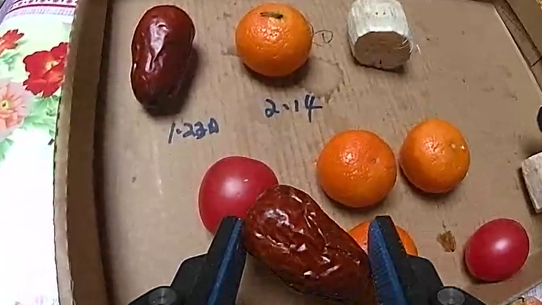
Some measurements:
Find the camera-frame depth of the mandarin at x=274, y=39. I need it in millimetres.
162 mm.

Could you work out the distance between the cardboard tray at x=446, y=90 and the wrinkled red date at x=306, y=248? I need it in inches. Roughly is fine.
6 in.

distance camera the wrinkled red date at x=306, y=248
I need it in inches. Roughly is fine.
4 in.

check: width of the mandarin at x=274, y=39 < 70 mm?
Yep.

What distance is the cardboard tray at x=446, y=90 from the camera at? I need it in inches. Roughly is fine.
8 in.

